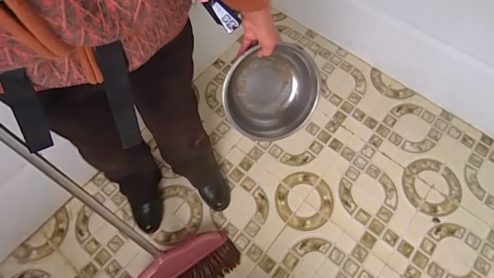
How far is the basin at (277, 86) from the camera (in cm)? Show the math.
Endpoints: (277, 44), (277, 140)
True size: about 19.8 cm
Size in the image = 140 - 44 = 96 px
Focal length: about 350 px
Distance from the camera = focal length * true size / size in the image = 350 * 19.8 / 96 = 72.2 cm
